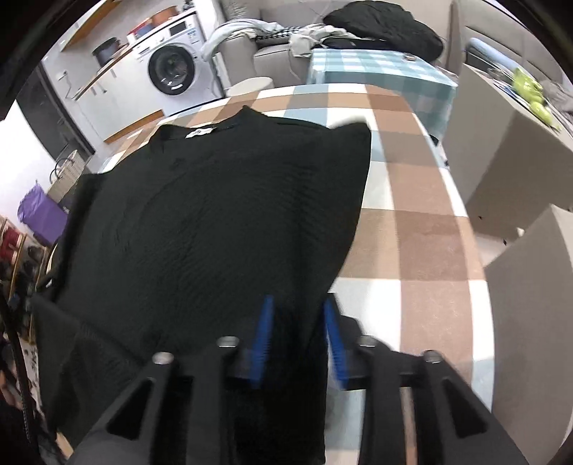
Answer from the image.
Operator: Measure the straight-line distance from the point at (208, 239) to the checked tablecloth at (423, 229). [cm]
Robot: 18.9
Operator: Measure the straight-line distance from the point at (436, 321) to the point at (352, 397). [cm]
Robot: 8.3
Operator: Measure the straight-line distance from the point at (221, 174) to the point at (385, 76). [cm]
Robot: 82.1
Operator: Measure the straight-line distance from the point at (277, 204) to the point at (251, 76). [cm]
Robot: 159.1
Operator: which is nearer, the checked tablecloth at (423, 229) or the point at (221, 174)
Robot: checked tablecloth at (423, 229)
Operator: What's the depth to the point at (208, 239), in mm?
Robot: 178
